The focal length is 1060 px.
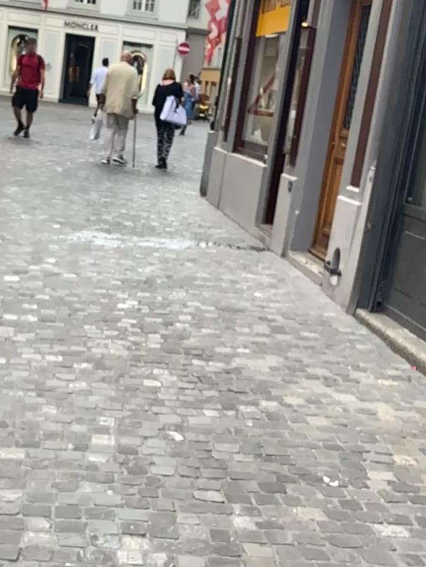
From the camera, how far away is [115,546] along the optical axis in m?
3.12

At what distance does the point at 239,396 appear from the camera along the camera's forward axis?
15.6 feet

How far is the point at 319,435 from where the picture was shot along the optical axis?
4391 millimetres

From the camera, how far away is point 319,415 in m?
4.66

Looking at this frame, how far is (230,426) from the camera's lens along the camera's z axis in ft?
14.3

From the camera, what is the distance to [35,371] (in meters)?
4.65
